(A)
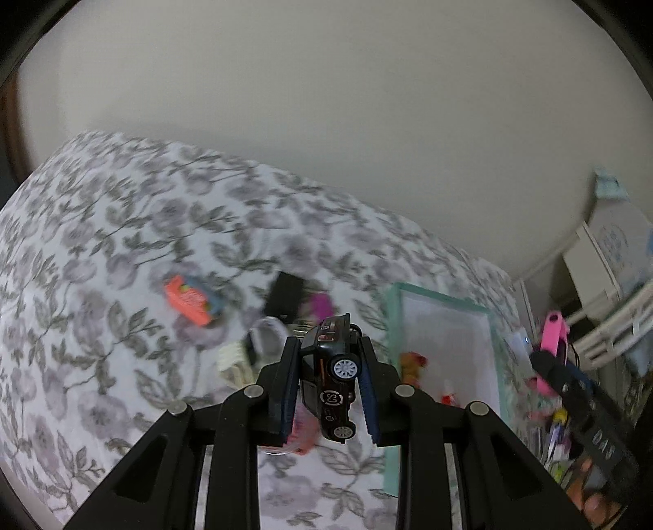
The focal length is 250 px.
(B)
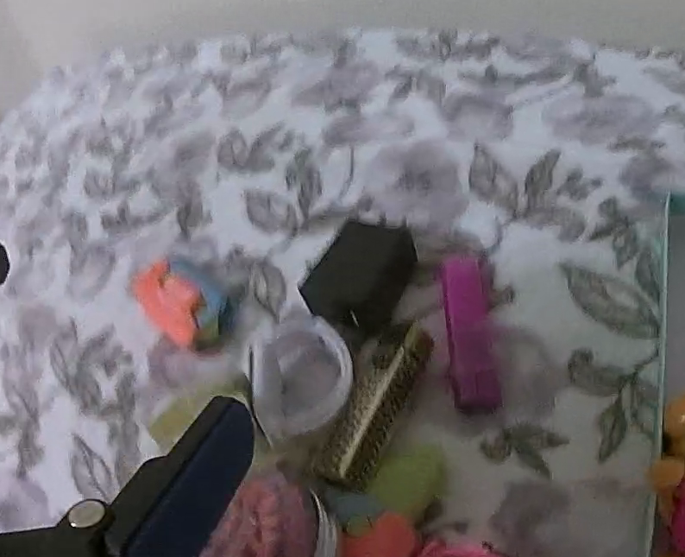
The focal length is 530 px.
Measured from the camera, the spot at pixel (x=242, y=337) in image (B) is 284 mm away.
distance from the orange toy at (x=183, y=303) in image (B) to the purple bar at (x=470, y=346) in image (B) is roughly 155 mm
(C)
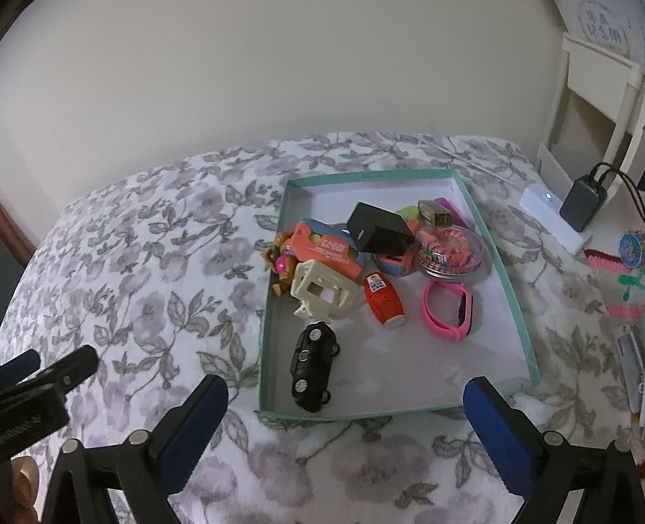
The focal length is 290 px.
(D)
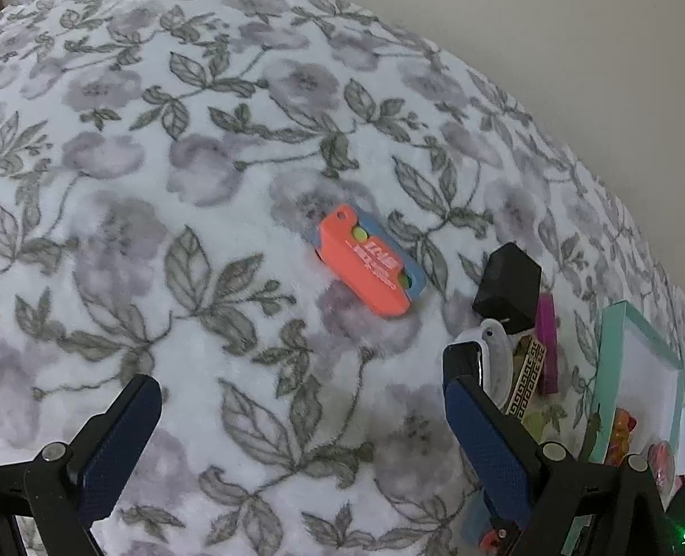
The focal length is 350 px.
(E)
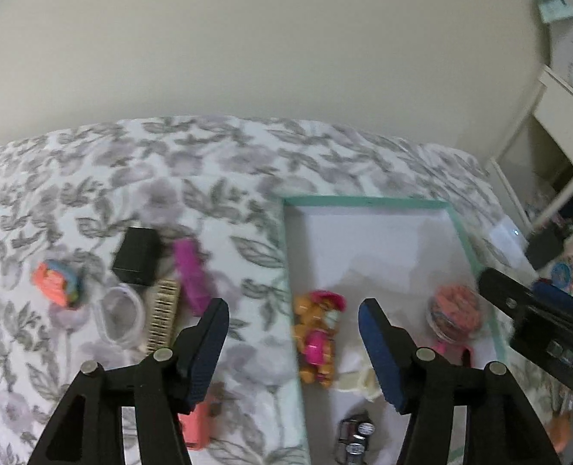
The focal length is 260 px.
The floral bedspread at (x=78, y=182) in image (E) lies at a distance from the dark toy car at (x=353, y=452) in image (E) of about 447 mm.
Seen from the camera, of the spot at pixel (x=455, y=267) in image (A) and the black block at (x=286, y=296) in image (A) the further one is the spot at pixel (x=455, y=267) in image (A).
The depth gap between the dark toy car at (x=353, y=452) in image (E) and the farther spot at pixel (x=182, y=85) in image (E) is 209 mm.
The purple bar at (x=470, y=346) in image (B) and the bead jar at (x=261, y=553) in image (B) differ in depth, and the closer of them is the bead jar.
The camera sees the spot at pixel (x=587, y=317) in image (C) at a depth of 211 mm.
